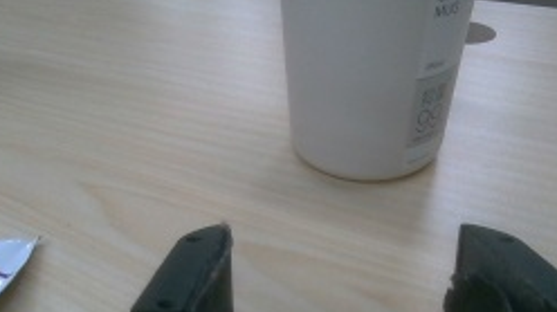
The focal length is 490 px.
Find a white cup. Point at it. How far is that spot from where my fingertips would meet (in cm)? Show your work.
Where the fingertips would meet: pixel (336, 255), depth ≈ 11.2 cm
White cup: pixel (376, 10), depth ≈ 16.0 cm
Forward = object depth - fingertip depth = 16.0 - 11.2 = 4.8 cm
Right of the fingertips ≈ 1.7 cm
Down from the fingertips ≈ -7.8 cm
Distance = √(forward² + right² + down²) = √(4.8² + 1.7² + (-7.8)²) = 9.3 cm
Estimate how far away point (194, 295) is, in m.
0.07
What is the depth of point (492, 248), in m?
0.09
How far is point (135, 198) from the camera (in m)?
0.21
